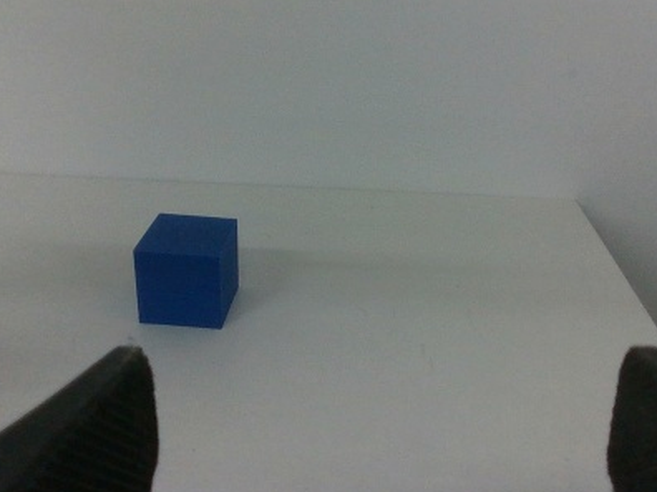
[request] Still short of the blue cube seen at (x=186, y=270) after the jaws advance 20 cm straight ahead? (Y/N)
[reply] Y
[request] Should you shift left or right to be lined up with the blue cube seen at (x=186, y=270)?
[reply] left
